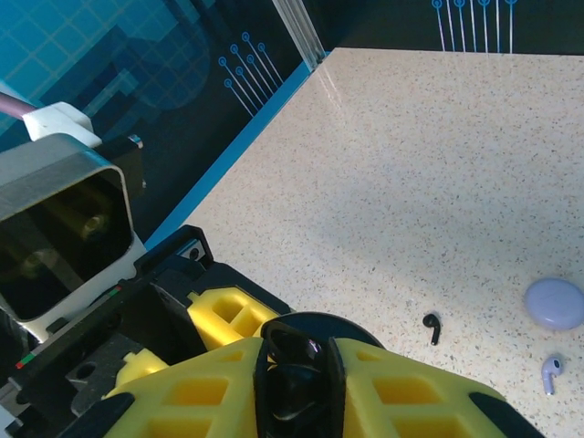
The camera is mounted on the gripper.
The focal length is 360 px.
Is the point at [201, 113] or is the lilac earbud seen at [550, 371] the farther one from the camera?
point at [201, 113]
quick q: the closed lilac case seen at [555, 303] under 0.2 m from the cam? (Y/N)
N
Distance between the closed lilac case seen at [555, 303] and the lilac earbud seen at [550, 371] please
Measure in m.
0.061
